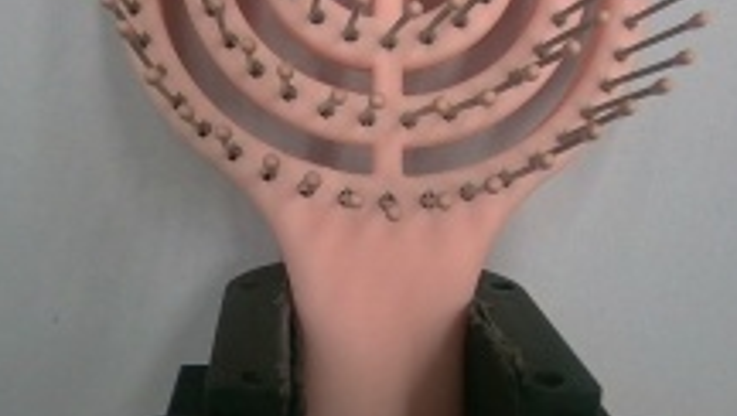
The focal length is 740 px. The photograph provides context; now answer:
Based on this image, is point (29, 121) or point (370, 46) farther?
point (29, 121)

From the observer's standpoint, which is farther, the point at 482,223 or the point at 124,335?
the point at 124,335

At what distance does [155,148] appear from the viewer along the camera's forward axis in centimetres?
10.9

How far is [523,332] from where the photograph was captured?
0.08 metres

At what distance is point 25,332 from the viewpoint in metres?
0.11

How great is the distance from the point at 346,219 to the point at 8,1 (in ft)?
0.22

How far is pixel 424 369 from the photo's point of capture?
78mm

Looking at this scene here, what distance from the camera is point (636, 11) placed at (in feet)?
0.27

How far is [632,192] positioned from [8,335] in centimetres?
9.7

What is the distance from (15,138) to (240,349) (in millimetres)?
57

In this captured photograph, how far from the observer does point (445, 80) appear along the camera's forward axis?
8.0 centimetres

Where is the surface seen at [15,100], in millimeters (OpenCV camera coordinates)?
(-52, -16, 107)

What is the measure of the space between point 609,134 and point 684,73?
1.4 centimetres

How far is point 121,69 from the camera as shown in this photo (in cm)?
10.9

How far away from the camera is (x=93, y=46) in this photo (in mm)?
108

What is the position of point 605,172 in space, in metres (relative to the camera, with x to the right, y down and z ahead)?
(0.035, -0.005, 0.115)

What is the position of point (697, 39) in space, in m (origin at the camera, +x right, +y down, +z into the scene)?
(0.048, -0.024, 0.116)

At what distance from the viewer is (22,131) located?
10.7cm

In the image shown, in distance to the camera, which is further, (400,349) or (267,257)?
(267,257)

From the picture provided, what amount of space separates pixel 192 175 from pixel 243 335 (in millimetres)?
39
